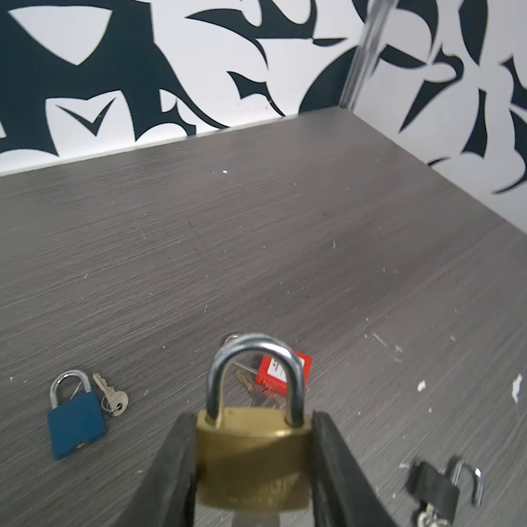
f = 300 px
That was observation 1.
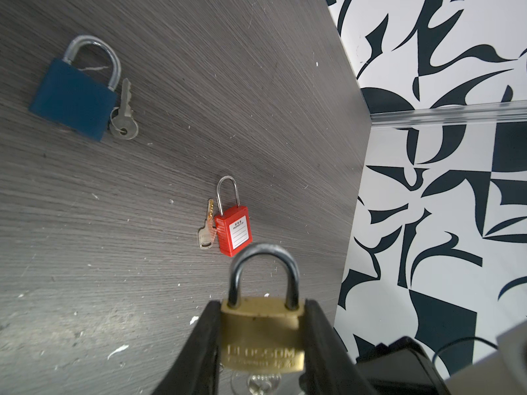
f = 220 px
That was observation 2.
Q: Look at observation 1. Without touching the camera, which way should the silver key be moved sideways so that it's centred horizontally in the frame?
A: right
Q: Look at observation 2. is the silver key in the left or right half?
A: left
